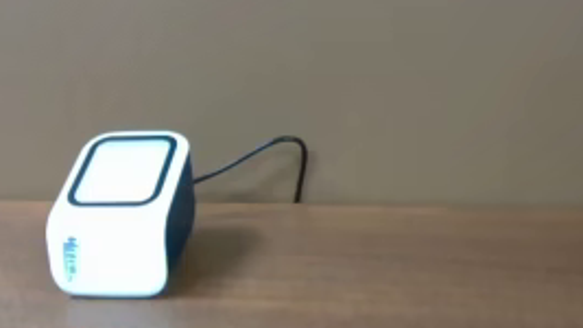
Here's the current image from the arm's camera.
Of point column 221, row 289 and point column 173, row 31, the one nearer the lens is point column 221, row 289.
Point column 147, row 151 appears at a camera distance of 542 millimeters.
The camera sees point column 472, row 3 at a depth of 554 millimeters.
